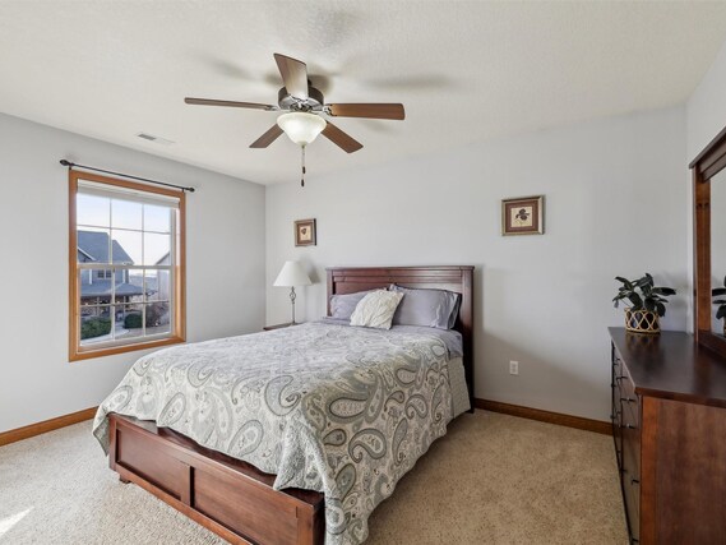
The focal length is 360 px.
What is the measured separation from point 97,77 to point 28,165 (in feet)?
4.12

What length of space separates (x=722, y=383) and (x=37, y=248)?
4.22 meters

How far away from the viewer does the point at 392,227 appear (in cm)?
380

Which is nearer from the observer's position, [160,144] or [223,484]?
[223,484]

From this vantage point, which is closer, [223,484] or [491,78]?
[223,484]

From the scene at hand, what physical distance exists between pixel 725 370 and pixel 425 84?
2.08 meters

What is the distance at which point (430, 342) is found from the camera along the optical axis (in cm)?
266

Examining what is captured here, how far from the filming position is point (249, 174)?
14.2 feet

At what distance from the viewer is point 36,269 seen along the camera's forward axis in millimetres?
2884

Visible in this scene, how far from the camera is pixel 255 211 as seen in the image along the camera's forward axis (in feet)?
15.7

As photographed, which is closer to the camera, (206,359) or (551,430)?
(206,359)

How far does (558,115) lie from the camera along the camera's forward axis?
272 centimetres

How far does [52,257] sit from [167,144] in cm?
134

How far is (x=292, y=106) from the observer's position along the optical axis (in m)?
2.08

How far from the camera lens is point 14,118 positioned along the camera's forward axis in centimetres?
277

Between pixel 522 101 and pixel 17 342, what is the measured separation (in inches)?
164

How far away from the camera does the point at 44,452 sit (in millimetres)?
2576

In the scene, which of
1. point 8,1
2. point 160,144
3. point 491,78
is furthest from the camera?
point 160,144

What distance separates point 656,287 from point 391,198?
2373mm

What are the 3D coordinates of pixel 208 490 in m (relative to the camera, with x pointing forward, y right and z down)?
(1.71, -0.73, 1.04)

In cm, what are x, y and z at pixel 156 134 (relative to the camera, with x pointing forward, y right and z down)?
(311, -178, -119)

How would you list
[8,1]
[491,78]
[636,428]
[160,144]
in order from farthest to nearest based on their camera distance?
[160,144] > [491,78] > [8,1] > [636,428]

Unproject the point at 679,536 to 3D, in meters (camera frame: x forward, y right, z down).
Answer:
(1.14, 1.02, 0.85)
